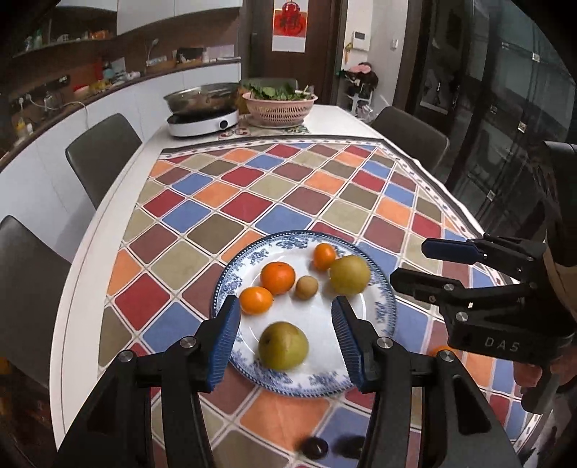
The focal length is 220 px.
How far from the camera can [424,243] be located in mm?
170

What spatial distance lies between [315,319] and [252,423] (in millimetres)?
136

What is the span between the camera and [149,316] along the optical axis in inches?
8.97

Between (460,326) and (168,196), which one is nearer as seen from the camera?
(460,326)

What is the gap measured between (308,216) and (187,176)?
28.6cm

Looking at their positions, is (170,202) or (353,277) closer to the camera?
(353,277)

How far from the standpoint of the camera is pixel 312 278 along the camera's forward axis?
0.832 ft

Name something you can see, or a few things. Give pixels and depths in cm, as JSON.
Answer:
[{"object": "blue-and-white plate", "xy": [382, 309], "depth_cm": 24.1}, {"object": "white dining table", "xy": [119, 201], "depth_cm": 37.9}, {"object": "small brown fruit", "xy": [307, 287], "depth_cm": 24.7}, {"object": "white cooker", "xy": [203, 120], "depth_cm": 54.6}]

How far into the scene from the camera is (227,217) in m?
0.351

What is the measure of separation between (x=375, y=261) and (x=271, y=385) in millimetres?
218

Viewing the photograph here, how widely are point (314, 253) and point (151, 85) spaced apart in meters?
1.873

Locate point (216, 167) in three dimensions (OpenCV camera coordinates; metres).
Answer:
(-0.158, -0.176, 0.465)

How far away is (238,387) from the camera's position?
18.7cm

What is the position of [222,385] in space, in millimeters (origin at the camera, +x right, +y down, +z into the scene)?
(-65, 143, 187)

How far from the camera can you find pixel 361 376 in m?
0.067

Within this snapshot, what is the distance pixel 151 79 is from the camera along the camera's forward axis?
1.118 metres

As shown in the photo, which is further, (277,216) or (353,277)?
(277,216)

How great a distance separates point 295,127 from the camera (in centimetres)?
67.1
